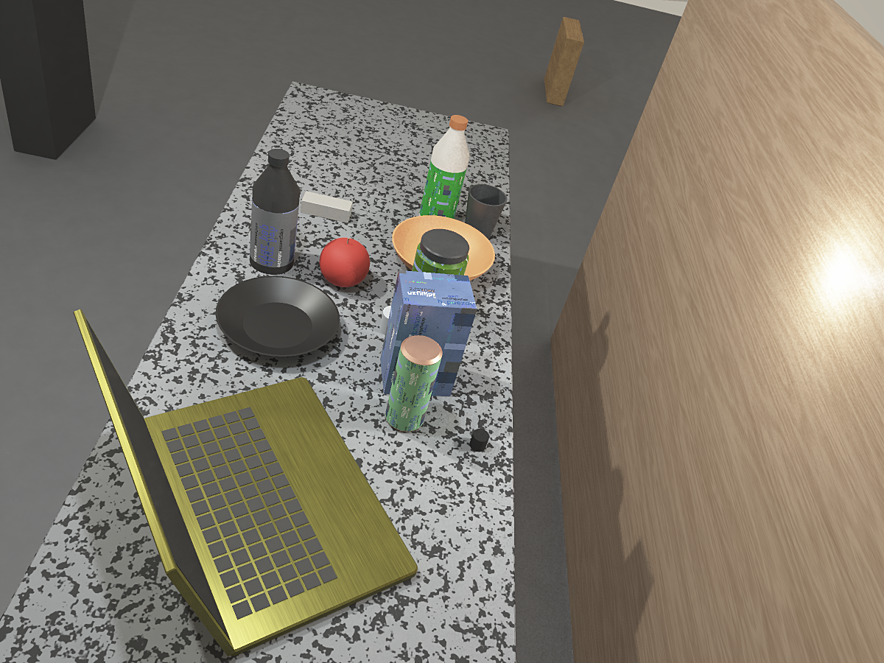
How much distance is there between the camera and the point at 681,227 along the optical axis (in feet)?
4.40

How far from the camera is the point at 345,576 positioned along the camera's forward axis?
808 millimetres

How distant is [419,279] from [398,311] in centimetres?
5.1

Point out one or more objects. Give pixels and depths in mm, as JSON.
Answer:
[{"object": "plate", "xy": [277, 316], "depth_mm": 1105}, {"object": "bottle", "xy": [446, 172], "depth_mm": 1286}]

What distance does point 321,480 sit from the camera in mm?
894

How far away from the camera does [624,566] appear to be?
4.260ft

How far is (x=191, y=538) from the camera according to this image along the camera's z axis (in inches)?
31.69

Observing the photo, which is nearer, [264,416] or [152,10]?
[264,416]

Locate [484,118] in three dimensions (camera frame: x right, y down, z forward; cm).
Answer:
(18.3, -92.2, 321.0)

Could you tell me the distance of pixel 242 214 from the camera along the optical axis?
4.210 ft

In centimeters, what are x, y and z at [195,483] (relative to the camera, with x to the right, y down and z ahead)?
(-28.4, 17.5, 85.5)

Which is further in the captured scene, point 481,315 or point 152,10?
point 152,10

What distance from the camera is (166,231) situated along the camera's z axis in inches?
86.21

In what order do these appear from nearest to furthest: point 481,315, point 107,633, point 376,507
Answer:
point 107,633, point 376,507, point 481,315

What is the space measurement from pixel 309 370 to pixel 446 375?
7.58 inches

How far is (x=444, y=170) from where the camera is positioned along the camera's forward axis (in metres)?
1.28

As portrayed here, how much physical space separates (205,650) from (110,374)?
0.29 meters

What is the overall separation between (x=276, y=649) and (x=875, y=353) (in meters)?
0.68
